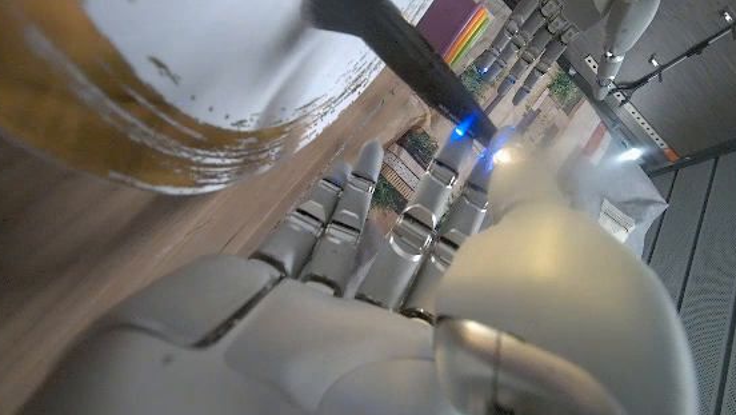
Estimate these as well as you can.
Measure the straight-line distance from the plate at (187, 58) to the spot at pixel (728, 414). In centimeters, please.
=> 182.0 cm
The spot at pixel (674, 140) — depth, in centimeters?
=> 178.3 cm
